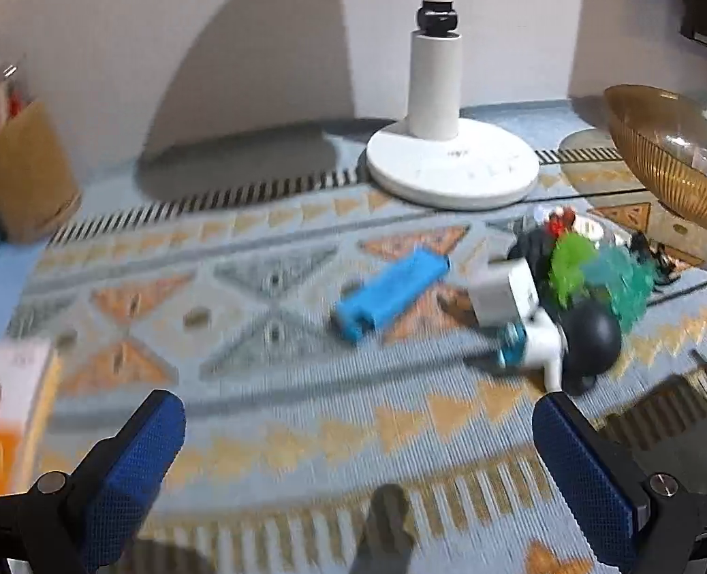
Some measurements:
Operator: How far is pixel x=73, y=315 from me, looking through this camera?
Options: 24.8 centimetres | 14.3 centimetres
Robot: 24.8 centimetres
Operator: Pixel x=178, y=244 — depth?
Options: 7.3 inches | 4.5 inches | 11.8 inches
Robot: 11.8 inches
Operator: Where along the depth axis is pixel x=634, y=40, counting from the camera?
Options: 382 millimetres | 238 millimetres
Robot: 382 millimetres
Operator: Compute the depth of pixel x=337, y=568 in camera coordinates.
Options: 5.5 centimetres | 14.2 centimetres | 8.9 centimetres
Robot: 14.2 centimetres
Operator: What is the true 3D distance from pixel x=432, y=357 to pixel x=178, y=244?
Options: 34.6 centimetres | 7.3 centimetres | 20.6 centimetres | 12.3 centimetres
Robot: 20.6 centimetres
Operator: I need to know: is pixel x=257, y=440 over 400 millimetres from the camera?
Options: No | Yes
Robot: No
